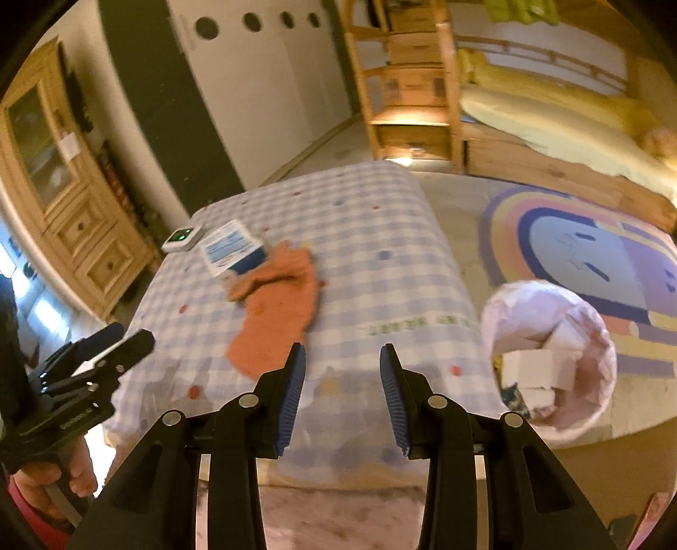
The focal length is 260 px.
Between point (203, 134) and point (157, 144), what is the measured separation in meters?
0.259

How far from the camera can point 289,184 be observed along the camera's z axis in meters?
0.459

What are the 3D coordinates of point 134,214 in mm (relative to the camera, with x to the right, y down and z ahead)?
(-1158, -410, 1072)

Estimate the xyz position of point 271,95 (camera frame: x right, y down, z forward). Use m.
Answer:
(-0.440, -1.198, 1.253)

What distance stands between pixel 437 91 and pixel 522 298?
1.390 metres

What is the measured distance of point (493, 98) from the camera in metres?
0.881

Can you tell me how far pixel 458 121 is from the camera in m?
0.937

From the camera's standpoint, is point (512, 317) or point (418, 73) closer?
point (512, 317)

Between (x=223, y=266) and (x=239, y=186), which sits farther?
(x=239, y=186)

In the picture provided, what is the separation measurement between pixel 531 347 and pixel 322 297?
45.3 centimetres

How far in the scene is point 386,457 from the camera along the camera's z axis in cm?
14.4

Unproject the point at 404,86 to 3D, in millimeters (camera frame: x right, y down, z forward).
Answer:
(368, -1187, 1166)

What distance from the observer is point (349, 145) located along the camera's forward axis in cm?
172.1

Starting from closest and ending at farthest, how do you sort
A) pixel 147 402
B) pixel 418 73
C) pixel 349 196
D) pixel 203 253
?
pixel 147 402, pixel 203 253, pixel 349 196, pixel 418 73

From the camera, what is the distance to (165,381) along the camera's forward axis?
22.7cm

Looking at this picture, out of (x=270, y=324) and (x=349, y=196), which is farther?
(x=349, y=196)

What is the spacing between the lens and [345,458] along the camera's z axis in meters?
0.149

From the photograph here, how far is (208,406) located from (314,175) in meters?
0.418

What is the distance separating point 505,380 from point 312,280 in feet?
1.465

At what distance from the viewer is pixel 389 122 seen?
1.114m

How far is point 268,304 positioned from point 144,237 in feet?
4.573

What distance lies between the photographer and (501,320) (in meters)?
0.370

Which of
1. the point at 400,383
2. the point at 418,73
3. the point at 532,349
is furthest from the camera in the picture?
the point at 418,73
